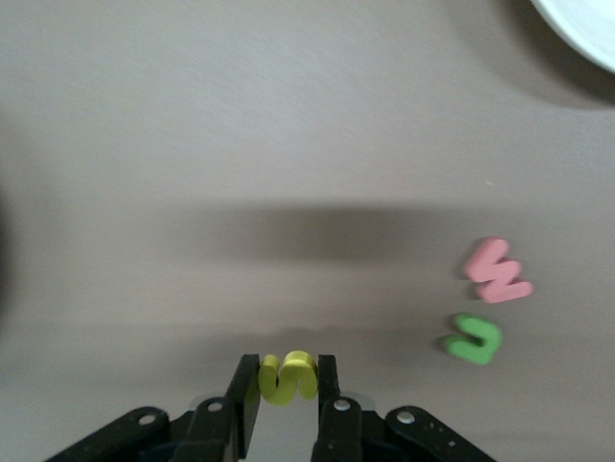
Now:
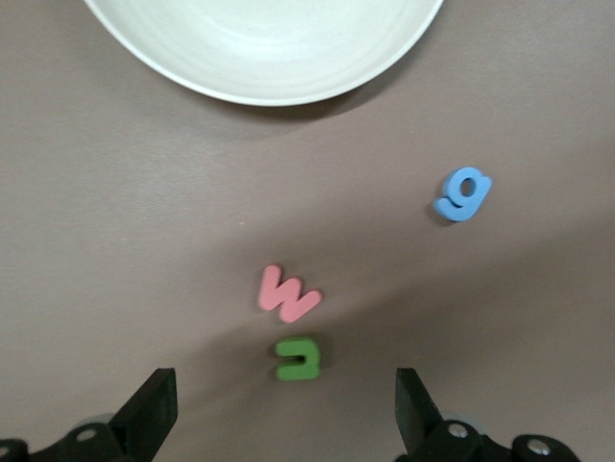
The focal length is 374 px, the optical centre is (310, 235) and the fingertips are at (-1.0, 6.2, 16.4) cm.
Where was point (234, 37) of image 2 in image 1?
out of view
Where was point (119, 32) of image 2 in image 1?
out of view
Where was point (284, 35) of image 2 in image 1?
out of view
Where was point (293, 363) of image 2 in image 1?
[470, 342]
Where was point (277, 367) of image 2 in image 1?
[451, 338]
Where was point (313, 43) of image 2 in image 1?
out of view
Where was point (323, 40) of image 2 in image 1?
out of view
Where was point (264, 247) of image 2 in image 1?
[504, 218]
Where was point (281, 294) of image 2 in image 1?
[495, 271]
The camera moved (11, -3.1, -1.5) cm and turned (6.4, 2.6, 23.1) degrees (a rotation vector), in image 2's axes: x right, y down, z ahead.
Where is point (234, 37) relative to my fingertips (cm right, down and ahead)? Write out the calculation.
In image 1: out of view, so can't triangulate
Depth by eye ~ 19.7 cm
Right of the camera = (x - centre x) * depth / focal length = (234 - 310) * 19.7 / 374 = -4.0 cm
Down from the camera = (y - centre y) * depth / focal length = (37 - 235) * 19.7 / 374 = -10.4 cm
From the fingertips = (right, down, depth) - fingertips = (-4.0, -10.4, 19.7) - (-1.0, 6.2, 16.4) = (-3.0, -16.6, 3.3) cm
Between the fingers? no
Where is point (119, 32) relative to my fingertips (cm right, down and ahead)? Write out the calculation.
In image 1: out of view, so can't triangulate
Depth by eye ~ 17.6 cm
Right of the camera ~ -9.1 cm
Down from the camera ~ -9.7 cm
From the fingertips = (right, down, depth) - fingertips = (-9.1, -9.7, 17.6) - (-1.0, 6.2, 16.4) = (-8.1, -15.9, 1.2) cm
Between the fingers? no
